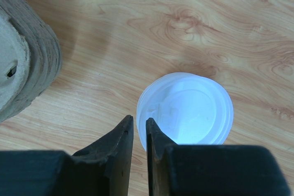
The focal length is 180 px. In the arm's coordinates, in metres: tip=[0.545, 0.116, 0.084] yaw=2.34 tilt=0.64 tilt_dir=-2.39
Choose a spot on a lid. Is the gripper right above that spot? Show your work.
Lid: at (191, 109)
Where the gripper would land: (140, 109)
Offset right in the image: about 0.051 m
Offset up in the image: about -0.001 m
Image right, in the arm's axes = (cos(yaw), sin(yaw)) = (cos(2.34), sin(2.34)) = (-0.696, 0.718)
Image up, in the arm's axes = (-sin(yaw), cos(yaw)) = (-0.718, -0.696)
Move = offset right * image right + offset up * image up = 0.051 * (-0.696, 0.718) + (-0.001) * (-0.718, -0.696) = (-0.035, 0.037) m
New position = tip + move = (0.545, 0.116) + (-0.035, 0.037) = (0.510, 0.153) m
Length of the move = sqrt((-0.035)^2 + 0.037^2) = 0.051 m
Lined up (within 0.02 m)? 0.051 >= 0.02, so no
